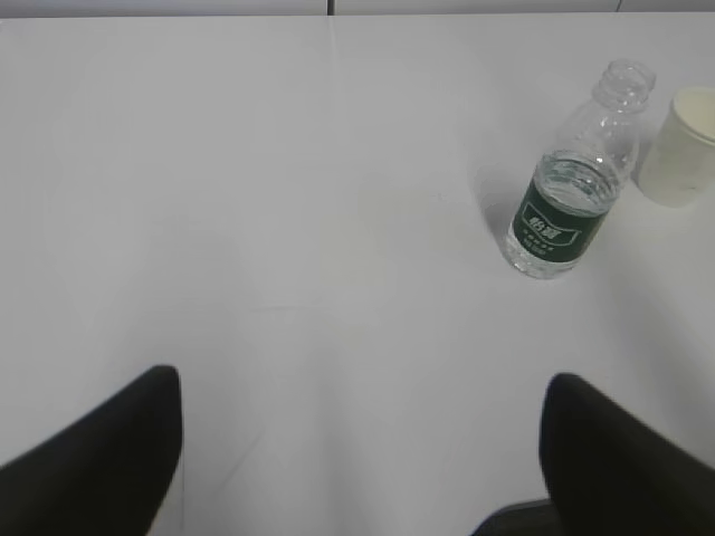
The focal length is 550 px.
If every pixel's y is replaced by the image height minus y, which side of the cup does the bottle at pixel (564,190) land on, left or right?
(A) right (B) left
(B)
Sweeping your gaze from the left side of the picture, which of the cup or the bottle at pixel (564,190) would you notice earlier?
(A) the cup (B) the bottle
(B)
